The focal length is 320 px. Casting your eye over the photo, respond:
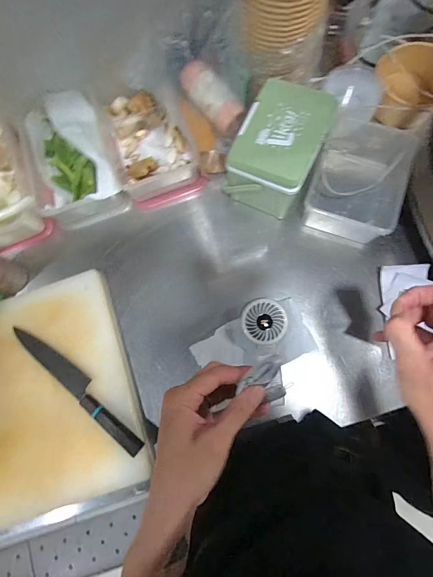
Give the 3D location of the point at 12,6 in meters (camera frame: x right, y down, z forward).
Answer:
(-0.336, -0.466, 0.534)

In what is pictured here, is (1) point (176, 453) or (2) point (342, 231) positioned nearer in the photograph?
(1) point (176, 453)

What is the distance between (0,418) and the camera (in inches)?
23.34

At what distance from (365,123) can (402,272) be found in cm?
29.4

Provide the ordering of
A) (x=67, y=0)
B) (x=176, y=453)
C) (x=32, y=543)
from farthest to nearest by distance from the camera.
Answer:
(x=32, y=543), (x=67, y=0), (x=176, y=453)

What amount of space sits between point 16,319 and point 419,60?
92.7 centimetres

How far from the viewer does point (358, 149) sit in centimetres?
64.8

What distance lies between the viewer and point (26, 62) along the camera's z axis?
596 mm

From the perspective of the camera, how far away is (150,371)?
1.984 feet

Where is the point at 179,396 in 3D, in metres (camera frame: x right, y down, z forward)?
(-0.035, 0.101, 0.303)

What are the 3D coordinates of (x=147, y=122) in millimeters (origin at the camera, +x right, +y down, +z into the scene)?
(-144, -345, 674)

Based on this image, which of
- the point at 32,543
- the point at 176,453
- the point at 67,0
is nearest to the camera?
the point at 176,453

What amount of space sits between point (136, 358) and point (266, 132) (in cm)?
46.0

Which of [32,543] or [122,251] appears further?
[32,543]

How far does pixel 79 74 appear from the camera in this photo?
0.66 m

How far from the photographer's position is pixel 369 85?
588 millimetres

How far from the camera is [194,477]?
26.3 cm

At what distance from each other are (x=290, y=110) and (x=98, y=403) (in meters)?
0.60

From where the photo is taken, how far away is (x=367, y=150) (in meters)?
0.64

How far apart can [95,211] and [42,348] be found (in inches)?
11.06

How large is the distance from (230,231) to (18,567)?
1.57 metres

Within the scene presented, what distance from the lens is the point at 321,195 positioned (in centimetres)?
63.6

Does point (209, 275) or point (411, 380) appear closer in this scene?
point (411, 380)
